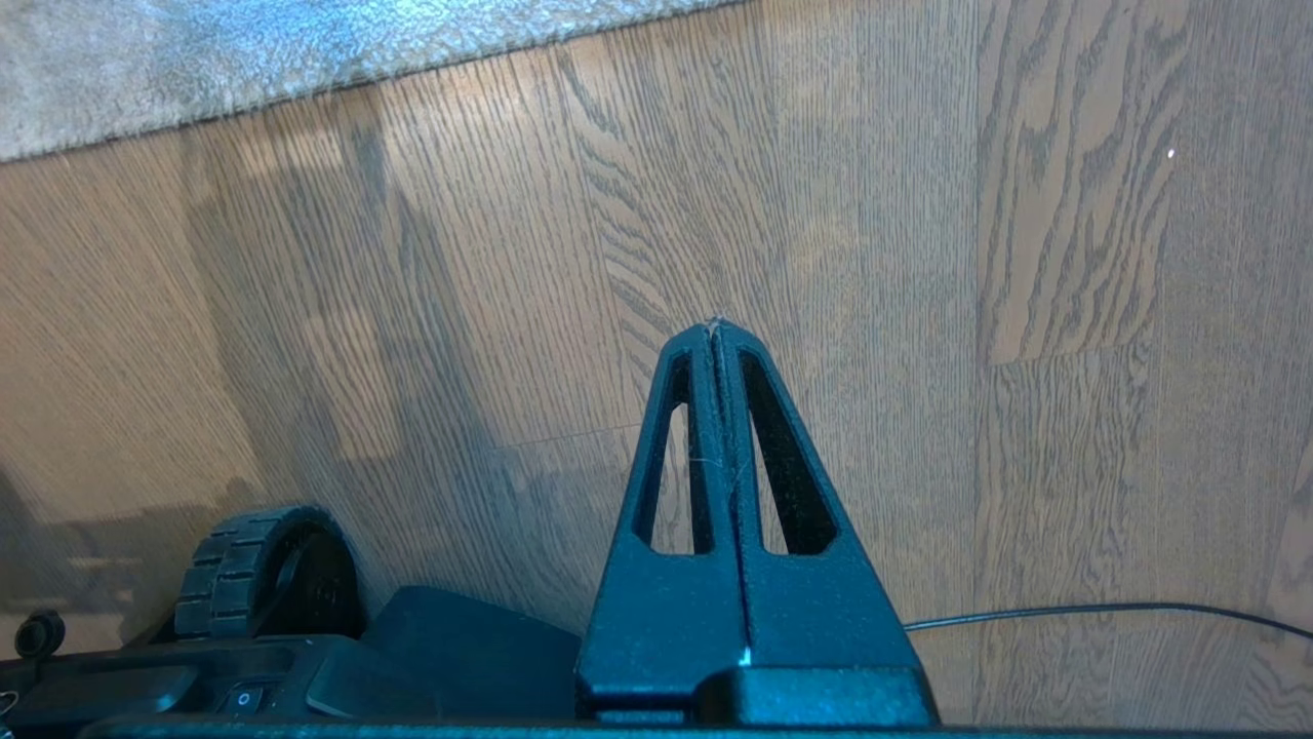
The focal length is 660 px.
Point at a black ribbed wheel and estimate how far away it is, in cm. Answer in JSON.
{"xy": [271, 576], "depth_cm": 46.1}
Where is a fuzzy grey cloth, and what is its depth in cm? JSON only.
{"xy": [120, 68], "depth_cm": 39.8}
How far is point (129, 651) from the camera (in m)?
0.39
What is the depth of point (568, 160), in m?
0.43
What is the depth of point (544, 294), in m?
0.47
